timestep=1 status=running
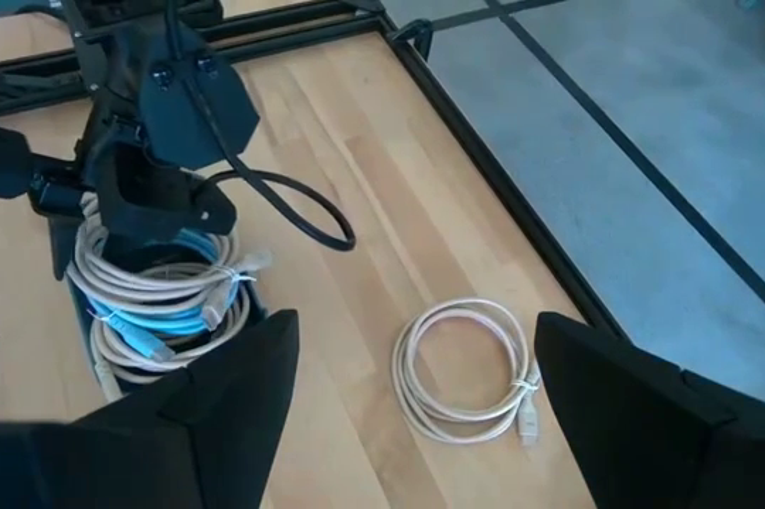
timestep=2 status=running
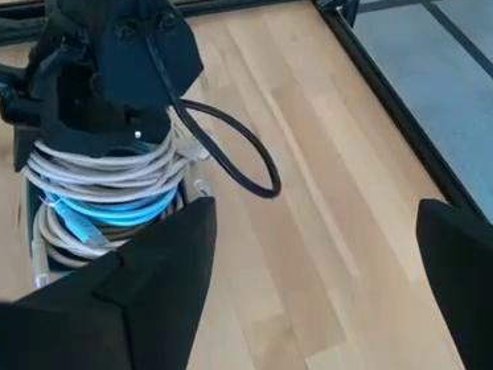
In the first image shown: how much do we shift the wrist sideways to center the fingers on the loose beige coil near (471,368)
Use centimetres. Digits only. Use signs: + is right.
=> 8.7
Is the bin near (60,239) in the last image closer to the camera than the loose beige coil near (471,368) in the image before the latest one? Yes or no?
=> yes
